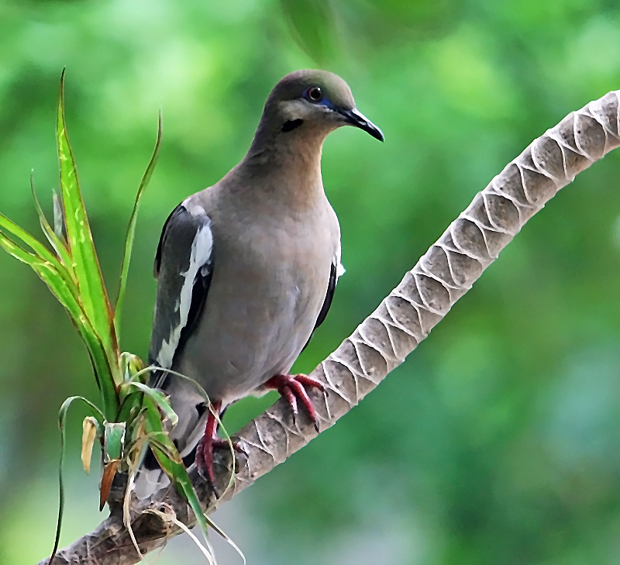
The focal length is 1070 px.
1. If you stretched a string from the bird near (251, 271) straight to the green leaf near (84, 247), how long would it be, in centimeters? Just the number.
9.9
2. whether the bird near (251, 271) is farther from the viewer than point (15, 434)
No
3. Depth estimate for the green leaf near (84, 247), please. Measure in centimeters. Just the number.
56.9
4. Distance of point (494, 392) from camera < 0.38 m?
No
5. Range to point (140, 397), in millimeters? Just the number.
572
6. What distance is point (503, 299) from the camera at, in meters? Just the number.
0.827
